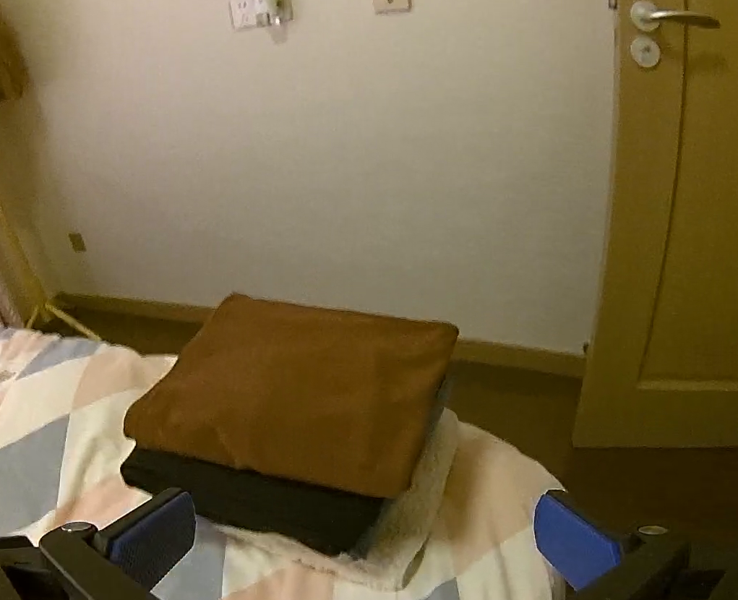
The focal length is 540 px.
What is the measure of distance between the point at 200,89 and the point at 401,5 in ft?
1.914

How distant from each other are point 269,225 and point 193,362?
1.087 meters

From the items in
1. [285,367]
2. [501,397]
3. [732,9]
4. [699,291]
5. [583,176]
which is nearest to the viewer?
[285,367]

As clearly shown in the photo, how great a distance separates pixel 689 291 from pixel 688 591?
108.0 cm

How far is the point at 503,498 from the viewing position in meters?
0.490

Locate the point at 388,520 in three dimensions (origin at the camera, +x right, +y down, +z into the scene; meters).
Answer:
(0.016, 0.179, 0.417)

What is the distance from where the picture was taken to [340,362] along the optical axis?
45.6cm

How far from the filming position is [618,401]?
1142 mm

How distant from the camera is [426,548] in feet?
1.463

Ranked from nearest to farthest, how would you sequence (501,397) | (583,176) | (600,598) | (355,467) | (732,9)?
(600,598)
(355,467)
(732,9)
(583,176)
(501,397)

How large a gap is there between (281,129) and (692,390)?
1184 millimetres

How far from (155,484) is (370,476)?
19.4 centimetres

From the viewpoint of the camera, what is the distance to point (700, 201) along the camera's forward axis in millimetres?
865

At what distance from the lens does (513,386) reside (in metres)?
1.474

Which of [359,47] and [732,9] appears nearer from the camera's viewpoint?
[732,9]

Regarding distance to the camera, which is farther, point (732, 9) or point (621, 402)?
point (621, 402)

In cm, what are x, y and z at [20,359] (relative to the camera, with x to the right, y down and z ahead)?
(-55.2, 7.6, 73.2)

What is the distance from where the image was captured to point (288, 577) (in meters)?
0.449

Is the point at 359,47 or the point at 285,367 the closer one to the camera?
the point at 285,367

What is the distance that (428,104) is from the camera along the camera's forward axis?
3.928 ft

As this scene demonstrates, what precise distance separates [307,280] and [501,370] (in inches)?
24.59

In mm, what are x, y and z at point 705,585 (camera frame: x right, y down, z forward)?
(56, 44, 67)

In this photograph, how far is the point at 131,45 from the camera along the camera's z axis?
1311mm
